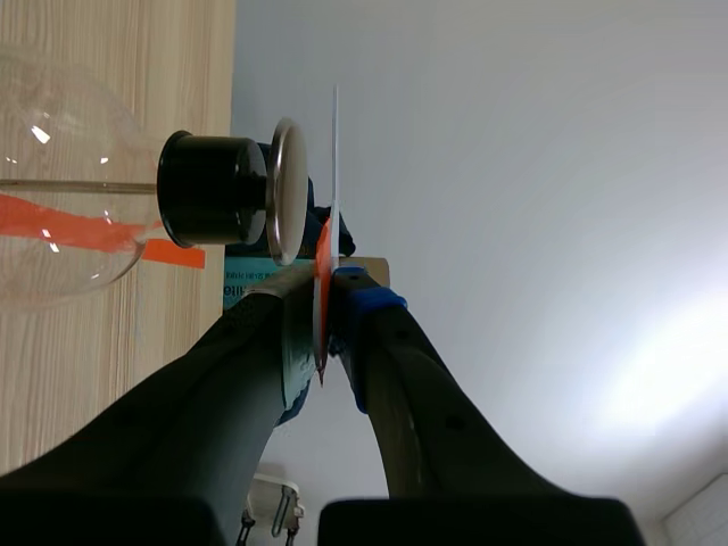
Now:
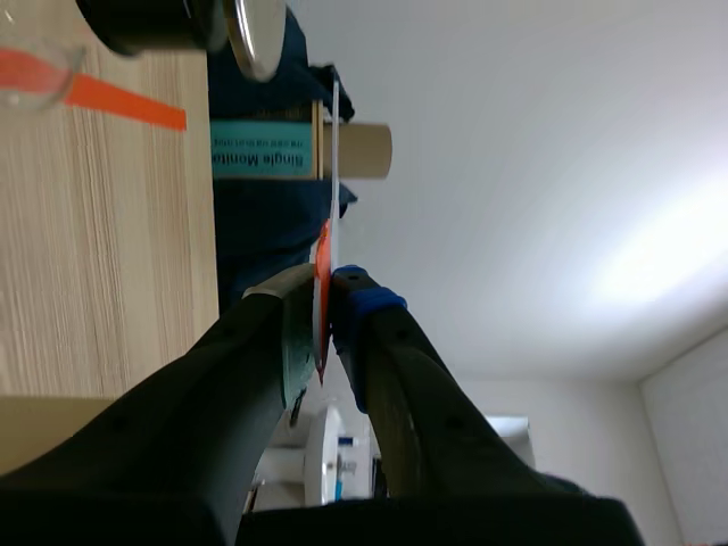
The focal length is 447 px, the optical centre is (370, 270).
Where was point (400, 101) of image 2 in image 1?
[398, 233]
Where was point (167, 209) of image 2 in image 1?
[181, 340]
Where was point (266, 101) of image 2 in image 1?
hidden
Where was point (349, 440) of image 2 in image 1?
out of view
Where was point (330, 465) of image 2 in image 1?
out of view
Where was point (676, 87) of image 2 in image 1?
[648, 218]
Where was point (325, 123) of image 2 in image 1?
hidden
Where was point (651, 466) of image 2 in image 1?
out of view
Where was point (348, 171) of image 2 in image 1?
hidden
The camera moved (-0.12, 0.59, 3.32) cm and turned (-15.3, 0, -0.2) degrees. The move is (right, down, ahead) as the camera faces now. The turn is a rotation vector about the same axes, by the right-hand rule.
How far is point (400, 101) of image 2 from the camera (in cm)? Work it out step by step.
Match in image 1: (398, 233)
Lens distortion: small
With the camera's turn undone = (398, 233) rotated by (15.3, 0, 0.2) degrees = (400, 107)
Shift in y = 107 − 101 = 6 px, too small to triangulate
Depth ≈ 111.7 cm
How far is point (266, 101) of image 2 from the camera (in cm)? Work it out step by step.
Match in image 1: hidden, so can't triangulate
Depth ≈ 53.3 cm
